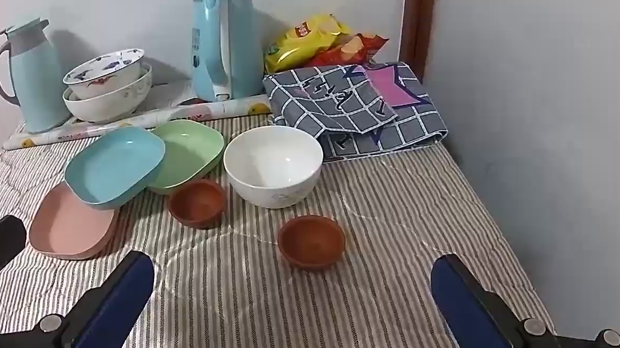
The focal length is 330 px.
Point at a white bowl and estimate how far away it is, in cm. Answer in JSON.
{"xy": [273, 165], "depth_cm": 44.2}
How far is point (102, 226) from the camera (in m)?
0.365
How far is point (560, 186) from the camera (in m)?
0.356
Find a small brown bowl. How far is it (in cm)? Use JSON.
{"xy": [311, 241], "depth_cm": 35.9}
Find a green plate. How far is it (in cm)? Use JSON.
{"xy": [193, 146], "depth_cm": 50.3}
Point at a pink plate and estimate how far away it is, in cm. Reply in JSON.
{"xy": [67, 230], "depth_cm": 36.5}
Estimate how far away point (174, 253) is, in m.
0.354
